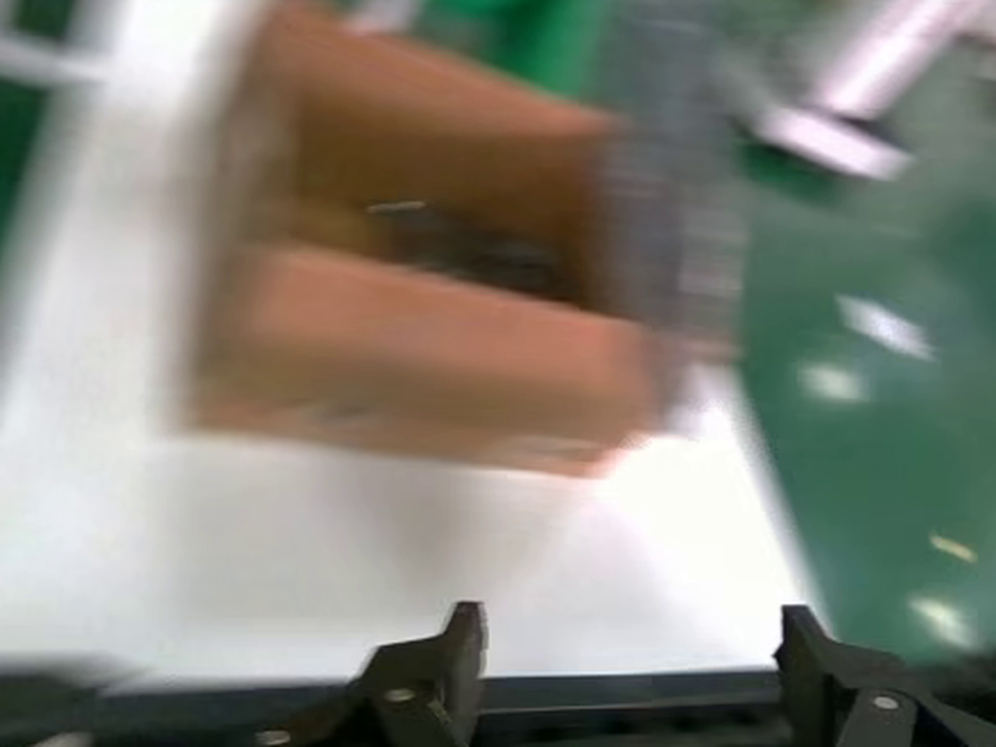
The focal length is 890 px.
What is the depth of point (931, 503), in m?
2.39
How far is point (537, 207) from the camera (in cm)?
78.1
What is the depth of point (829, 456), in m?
2.26
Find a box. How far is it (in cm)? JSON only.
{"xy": [331, 340], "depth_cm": 49.8}
